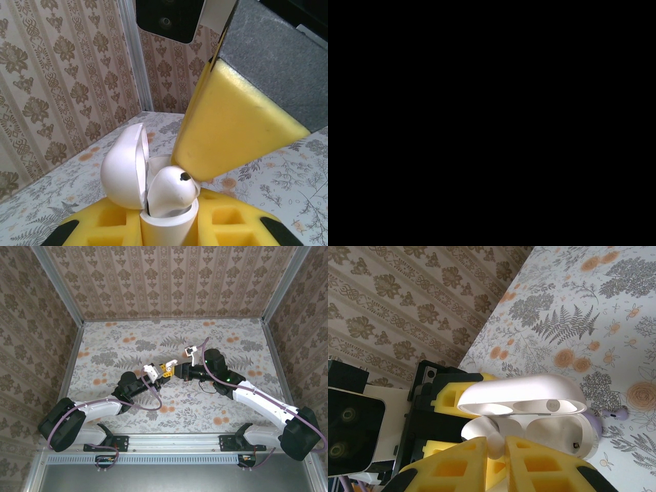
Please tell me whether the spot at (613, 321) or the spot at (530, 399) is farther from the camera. The spot at (613, 321) is deeper.
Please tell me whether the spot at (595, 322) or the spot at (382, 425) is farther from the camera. The spot at (595, 322) is deeper.
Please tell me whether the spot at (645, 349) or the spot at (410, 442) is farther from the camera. The spot at (645, 349) is deeper.
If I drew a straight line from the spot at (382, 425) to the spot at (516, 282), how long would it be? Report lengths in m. It's about 0.622 m.
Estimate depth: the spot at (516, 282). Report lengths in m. I'd say 0.648 m.
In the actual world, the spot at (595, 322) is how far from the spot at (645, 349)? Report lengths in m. Best guess: 0.104 m.
